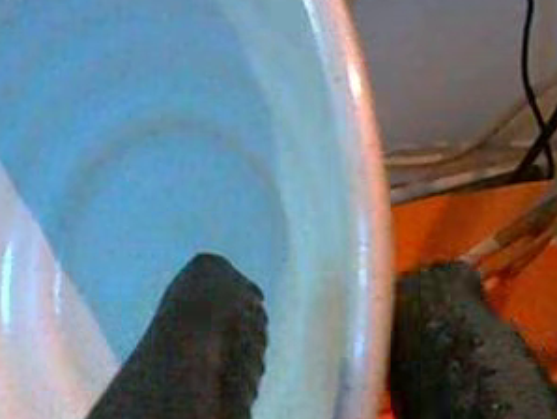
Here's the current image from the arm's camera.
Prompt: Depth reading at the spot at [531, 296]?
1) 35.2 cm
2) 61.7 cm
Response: 1

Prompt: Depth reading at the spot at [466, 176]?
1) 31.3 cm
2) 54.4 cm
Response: 2

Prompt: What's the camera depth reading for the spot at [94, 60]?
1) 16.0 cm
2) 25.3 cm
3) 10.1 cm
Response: 1

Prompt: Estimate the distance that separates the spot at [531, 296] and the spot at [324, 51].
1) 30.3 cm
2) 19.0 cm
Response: 1

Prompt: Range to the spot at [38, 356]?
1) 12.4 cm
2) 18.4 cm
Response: 2

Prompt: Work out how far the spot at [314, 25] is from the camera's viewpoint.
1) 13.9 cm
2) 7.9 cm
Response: 2

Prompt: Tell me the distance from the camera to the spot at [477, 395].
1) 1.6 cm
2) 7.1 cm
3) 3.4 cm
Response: 2

